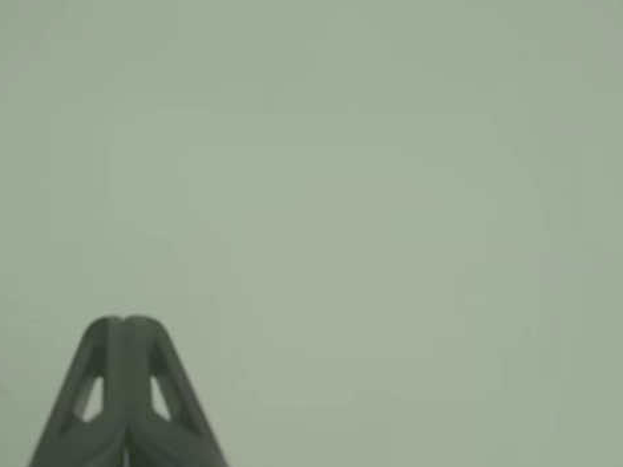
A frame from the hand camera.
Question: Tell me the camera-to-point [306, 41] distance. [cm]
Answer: 52.9 cm

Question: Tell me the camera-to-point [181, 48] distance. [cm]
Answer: 52.0 cm

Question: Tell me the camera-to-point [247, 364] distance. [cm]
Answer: 65.5 cm

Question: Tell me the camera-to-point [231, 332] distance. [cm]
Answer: 63.8 cm

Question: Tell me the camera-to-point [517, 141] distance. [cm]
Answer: 58.0 cm

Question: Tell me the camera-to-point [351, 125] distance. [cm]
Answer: 56.2 cm

